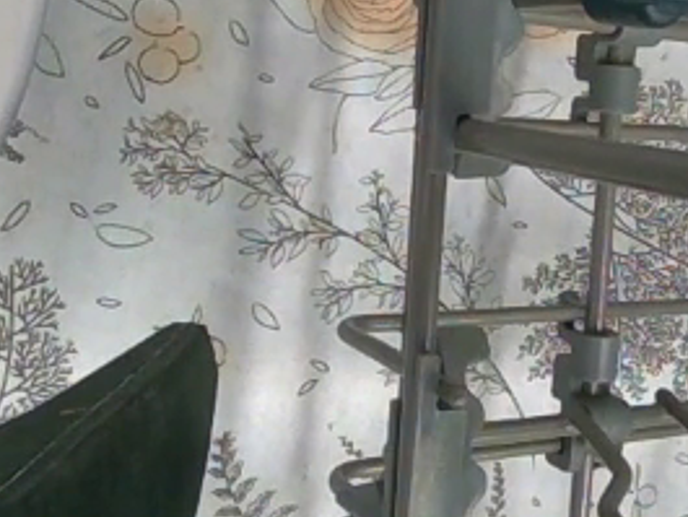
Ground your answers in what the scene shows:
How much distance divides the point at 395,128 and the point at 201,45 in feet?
0.157

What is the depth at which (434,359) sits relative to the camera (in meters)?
0.173

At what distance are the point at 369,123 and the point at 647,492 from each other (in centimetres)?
13.2

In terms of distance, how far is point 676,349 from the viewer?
29.6 cm

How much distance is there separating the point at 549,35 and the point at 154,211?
0.102 meters

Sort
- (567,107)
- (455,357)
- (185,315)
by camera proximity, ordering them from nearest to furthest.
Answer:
1. (455,357)
2. (185,315)
3. (567,107)

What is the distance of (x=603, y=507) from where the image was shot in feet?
0.941

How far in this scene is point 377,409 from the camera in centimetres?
26.5

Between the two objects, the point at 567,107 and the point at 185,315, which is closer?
the point at 185,315

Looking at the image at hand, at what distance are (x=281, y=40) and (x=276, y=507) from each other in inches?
4.13

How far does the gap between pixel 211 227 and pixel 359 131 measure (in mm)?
39

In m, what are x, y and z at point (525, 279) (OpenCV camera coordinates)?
(0.045, 0.005, 0.274)

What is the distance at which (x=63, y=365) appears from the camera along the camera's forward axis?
0.236 metres

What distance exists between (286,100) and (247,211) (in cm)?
2.5

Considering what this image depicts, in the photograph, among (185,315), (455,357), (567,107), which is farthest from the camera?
(567,107)

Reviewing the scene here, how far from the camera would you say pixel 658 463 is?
30.0cm

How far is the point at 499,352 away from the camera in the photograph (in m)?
0.275

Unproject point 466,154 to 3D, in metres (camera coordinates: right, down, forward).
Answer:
(0.019, -0.016, 0.170)

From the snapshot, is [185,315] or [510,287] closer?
[185,315]

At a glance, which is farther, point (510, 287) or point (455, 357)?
point (510, 287)

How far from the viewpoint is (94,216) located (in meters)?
0.233

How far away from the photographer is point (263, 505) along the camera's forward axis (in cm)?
25.9

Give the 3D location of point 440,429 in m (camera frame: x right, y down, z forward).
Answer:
(0.015, 0.026, 0.175)
